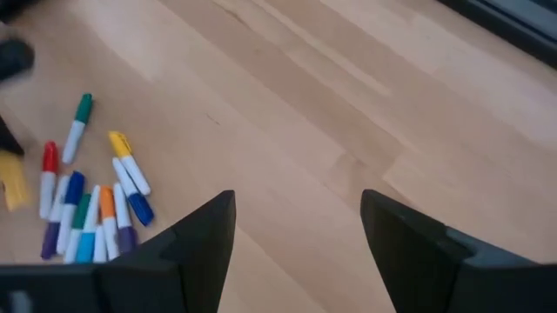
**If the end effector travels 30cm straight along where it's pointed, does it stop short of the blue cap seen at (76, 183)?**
nope

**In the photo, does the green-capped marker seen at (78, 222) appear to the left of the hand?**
yep

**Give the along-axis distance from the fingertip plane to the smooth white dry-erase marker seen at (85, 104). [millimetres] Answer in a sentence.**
To be level with the smooth white dry-erase marker seen at (85, 104), the gripper must still advance 242mm.

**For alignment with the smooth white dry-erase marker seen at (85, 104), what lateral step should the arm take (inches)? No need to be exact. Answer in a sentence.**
Measured sideways from the fingers, the position of the smooth white dry-erase marker seen at (85, 104) is 10in left.

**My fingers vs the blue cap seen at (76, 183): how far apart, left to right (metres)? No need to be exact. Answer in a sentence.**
The lateral move that lines the hand up with the blue cap seen at (76, 183) is 0.24m left.

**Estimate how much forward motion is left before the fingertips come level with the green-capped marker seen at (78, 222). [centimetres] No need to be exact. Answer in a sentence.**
The forward distance from the fingertips along the gripper's pointing direction to the green-capped marker seen at (78, 222) is 16cm.

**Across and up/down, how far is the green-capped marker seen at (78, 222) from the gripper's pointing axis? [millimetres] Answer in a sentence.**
To line the gripper up with the green-capped marker seen at (78, 222) in its own frame, it should move 224mm left and 115mm down.

